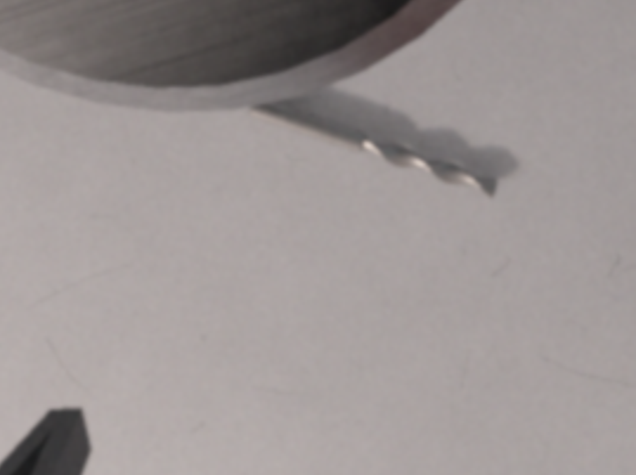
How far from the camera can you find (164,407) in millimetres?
259

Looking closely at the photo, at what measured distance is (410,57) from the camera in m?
0.212

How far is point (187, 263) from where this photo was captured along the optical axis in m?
0.239

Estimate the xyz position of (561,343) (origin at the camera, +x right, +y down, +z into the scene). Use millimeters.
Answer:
(55, 24, 242)

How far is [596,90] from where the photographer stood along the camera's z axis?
0.212m

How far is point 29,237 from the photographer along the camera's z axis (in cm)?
23.9

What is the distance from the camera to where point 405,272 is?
236 mm

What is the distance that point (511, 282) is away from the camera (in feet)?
0.772

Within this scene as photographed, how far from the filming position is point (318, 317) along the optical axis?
24.4 centimetres

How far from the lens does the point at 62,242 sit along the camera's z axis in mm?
239
